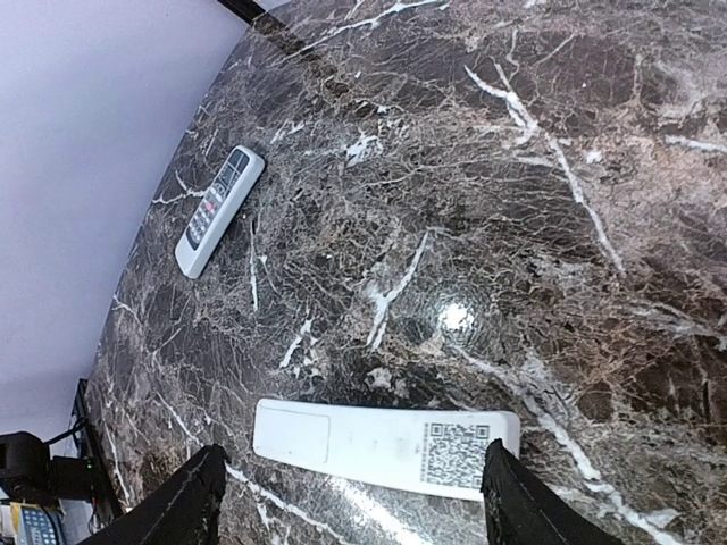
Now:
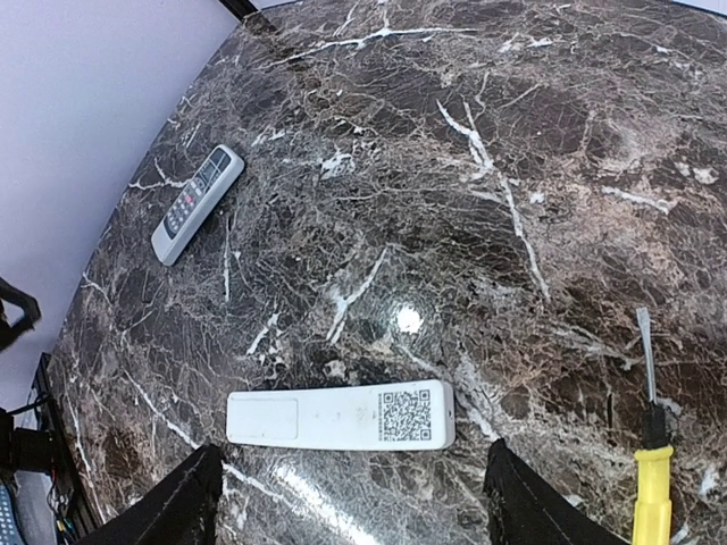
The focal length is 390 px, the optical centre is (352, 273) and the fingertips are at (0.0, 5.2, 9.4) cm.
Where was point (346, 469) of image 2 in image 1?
[398, 494]
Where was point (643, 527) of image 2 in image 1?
out of view
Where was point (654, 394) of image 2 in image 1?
out of view
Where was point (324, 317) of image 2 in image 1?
[362, 319]
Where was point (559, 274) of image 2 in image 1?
[632, 242]
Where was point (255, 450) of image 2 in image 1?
[294, 474]
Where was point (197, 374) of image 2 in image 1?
[228, 392]
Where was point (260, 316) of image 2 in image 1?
[292, 324]
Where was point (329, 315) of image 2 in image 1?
[369, 316]
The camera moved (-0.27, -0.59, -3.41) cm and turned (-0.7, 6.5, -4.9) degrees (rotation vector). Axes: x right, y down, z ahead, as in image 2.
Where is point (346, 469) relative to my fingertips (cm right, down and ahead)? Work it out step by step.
Match in image 1: (398, 494)
Lens distortion: too large to triangulate
Estimated depth: about 21.1 cm
Right of the camera: about -0.4 cm
Down from the camera: about 11.6 cm
Offset = (right, down, depth) - fingertips = (-0.4, 11.6, 21.1) - (0.0, 5.2, 9.4) = (-0.4, 6.4, 11.7) cm
Would the fingertips close on that exact spot? no
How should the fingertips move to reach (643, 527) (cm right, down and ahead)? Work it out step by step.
Match in image 1: out of view, so can't triangulate
Estimated depth: about 11.5 cm
Right of the camera: about 13.1 cm
Down from the camera: about 11.5 cm
Offset = (right, down, depth) - fingertips = (13.1, 11.5, 11.5) - (0.0, 5.2, 9.4) = (13.1, 6.3, 2.1) cm
Would the fingertips close on that exact spot? no
